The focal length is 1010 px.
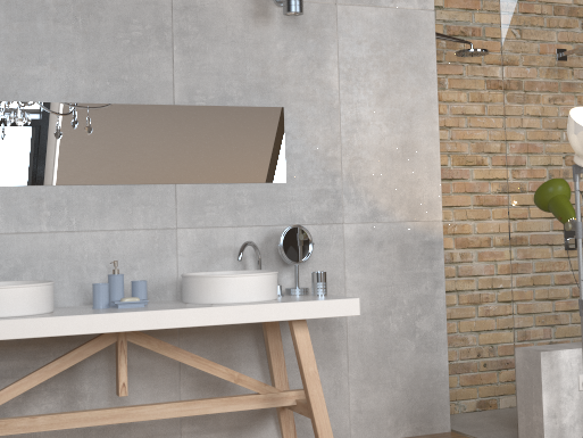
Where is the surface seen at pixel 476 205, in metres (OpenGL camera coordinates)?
(1.09, 0.08, -5.90)

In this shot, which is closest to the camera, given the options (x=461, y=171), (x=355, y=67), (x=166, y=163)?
(x=166, y=163)

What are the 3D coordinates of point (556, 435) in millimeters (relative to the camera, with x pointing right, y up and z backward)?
(1195, -972, -4563)

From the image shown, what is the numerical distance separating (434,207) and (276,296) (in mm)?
1171

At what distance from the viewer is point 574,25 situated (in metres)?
4.91

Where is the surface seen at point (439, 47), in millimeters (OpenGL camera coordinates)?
(866, 1005, -5831)

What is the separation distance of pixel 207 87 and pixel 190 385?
1423 millimetres

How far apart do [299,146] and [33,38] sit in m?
1.37

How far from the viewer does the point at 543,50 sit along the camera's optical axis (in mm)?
4838

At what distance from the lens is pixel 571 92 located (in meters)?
4.89

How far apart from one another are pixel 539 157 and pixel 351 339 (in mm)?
1306

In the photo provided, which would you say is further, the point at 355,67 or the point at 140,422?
the point at 355,67

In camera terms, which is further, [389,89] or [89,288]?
[389,89]

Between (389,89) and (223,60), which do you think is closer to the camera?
(223,60)

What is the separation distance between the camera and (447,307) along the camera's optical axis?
19.1ft

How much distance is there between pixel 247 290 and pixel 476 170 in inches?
80.2

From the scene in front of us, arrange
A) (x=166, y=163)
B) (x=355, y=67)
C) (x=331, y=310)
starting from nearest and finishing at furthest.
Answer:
(x=331, y=310) < (x=166, y=163) < (x=355, y=67)

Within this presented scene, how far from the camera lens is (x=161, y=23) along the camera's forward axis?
4809 mm

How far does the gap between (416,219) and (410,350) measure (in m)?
0.68

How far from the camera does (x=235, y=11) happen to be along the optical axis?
4.94 m

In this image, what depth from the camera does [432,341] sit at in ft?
17.4

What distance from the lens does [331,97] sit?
5.12 metres

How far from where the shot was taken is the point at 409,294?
525 centimetres
